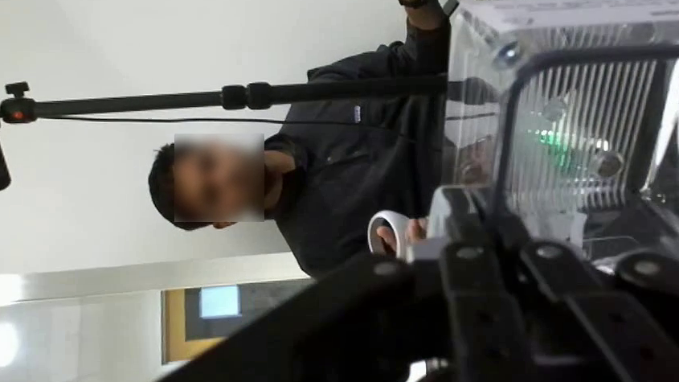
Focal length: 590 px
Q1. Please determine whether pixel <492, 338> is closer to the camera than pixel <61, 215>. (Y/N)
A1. Y

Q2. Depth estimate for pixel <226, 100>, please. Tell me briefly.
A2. I'd estimate 0.67 m.

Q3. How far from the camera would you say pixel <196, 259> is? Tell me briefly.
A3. About 1.23 m.

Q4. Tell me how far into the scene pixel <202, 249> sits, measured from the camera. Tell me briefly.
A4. Somewhere near 1.23 m.

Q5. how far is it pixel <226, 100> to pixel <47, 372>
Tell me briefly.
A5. They're about 2.28 m apart.

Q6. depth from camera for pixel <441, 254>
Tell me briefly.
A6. Maybe 0.13 m.

